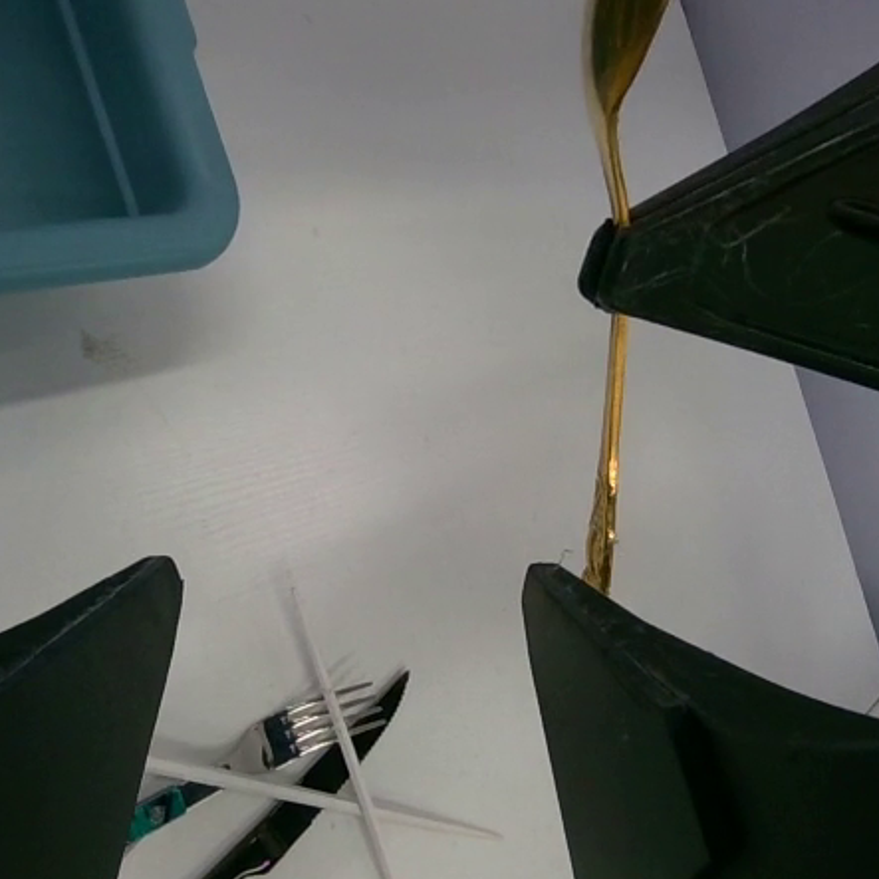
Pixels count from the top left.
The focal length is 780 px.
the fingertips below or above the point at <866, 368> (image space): below
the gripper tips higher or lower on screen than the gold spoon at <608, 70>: lower
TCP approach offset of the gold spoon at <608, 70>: 4 cm
